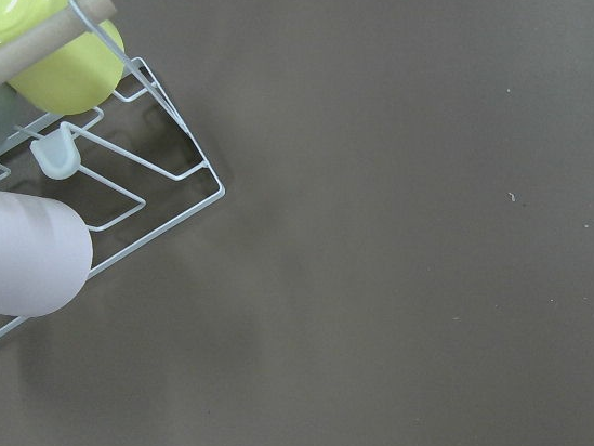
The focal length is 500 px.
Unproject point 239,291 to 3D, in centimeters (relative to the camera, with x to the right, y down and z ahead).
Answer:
(-4.4, 5.3, 38.9)

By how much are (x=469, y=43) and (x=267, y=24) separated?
165 mm

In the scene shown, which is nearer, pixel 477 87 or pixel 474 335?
pixel 474 335

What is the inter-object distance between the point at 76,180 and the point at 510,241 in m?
0.34

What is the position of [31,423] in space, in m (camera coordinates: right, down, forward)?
(-0.201, 0.152, 0.382)

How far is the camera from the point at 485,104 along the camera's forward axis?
15.76 inches

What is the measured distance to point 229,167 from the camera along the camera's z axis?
402 millimetres

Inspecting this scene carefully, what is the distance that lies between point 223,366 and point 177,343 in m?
0.04

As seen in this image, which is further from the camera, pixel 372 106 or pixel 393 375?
pixel 372 106

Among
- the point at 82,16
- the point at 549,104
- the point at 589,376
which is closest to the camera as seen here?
the point at 82,16

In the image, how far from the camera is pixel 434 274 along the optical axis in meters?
0.38

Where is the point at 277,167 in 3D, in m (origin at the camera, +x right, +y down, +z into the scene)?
(-0.015, -0.044, 0.401)

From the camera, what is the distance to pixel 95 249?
397 millimetres

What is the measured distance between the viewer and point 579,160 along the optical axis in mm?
391

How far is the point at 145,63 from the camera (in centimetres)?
41.7

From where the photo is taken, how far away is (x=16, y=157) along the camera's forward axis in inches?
16.18

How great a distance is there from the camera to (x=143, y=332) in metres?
0.39

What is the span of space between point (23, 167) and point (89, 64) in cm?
15.3

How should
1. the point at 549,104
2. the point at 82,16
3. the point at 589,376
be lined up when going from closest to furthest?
the point at 82,16
the point at 589,376
the point at 549,104

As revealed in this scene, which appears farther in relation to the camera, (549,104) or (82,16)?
(549,104)

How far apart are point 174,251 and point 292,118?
0.14 metres

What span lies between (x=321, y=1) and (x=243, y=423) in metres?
0.34

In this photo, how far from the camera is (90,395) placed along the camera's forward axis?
38.3cm
